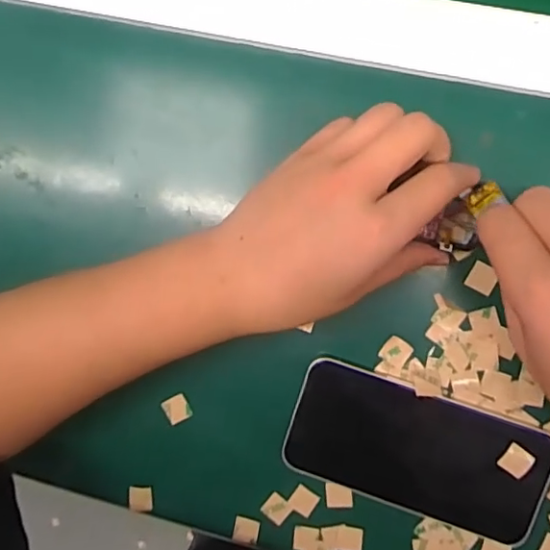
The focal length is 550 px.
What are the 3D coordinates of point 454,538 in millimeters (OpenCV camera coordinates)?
(106, 156, 327)

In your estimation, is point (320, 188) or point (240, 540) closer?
point (320, 188)

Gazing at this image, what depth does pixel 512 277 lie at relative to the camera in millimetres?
228

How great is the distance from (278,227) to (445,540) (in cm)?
21.6

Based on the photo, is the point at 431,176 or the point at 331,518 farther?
the point at 331,518

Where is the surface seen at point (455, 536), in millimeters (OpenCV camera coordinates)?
(107, 154, 327)

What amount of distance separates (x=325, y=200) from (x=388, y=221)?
3.0cm

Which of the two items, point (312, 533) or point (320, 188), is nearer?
point (320, 188)

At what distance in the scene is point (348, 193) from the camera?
0.825 feet

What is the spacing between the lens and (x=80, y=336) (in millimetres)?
269

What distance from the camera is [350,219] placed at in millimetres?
248

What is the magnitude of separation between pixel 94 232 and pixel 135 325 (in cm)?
9.8

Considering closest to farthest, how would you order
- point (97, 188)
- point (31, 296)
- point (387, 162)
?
point (387, 162)
point (31, 296)
point (97, 188)

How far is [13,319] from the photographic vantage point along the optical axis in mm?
286

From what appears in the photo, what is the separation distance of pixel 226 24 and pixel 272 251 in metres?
0.675

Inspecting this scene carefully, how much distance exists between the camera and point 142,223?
33.6 centimetres

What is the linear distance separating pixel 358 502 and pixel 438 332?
0.115 m

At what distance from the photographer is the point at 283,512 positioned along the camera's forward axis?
34.2cm

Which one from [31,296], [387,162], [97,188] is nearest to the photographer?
[387,162]

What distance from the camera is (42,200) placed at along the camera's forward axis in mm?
346

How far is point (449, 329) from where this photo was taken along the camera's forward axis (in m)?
0.316

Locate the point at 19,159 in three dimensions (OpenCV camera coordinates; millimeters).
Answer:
(-160, -73, 346)
